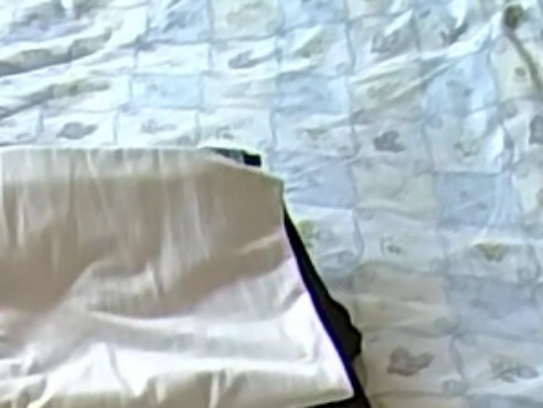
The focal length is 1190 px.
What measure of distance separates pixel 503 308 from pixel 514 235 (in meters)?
0.094

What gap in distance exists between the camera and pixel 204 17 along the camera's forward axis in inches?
50.11

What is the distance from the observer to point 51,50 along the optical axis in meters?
1.230

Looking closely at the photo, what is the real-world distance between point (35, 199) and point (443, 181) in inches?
17.00

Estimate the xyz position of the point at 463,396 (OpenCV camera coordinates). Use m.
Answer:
(0.134, 0.135, 0.843)

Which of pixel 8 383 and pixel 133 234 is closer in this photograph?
pixel 8 383

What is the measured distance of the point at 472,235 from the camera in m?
1.020

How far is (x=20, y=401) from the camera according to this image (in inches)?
26.97

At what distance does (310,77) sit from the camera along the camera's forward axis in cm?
118.3

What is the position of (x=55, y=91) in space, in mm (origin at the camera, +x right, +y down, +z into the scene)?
(-209, -109, 1143)

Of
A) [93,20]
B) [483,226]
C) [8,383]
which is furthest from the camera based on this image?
[93,20]

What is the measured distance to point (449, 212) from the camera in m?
1.044

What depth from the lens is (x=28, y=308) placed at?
76.0cm

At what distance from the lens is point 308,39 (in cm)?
124.8

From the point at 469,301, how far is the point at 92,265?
1.067 ft

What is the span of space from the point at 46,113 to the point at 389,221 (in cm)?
33.9

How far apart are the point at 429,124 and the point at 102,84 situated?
32.2cm

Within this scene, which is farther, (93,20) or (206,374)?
(93,20)

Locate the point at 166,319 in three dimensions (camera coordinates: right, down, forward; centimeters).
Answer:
(-6.9, 7.6, 78.1)

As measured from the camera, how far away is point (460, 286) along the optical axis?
0.962 metres

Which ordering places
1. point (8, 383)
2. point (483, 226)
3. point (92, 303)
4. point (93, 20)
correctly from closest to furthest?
point (8, 383)
point (92, 303)
point (483, 226)
point (93, 20)

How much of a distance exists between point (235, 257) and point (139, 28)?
20.50 inches
